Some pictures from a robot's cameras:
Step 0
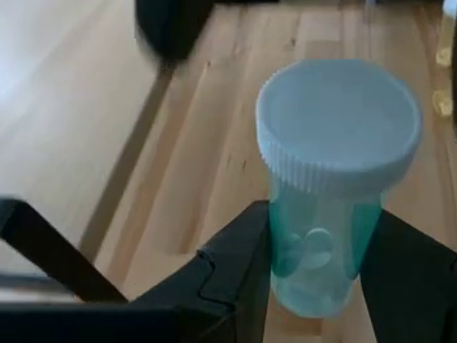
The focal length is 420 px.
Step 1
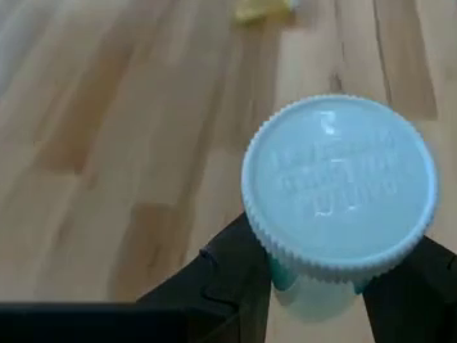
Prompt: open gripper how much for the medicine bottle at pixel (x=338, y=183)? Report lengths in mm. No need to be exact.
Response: 28

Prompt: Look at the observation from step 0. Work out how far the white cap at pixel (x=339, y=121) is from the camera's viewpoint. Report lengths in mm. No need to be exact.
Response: 68

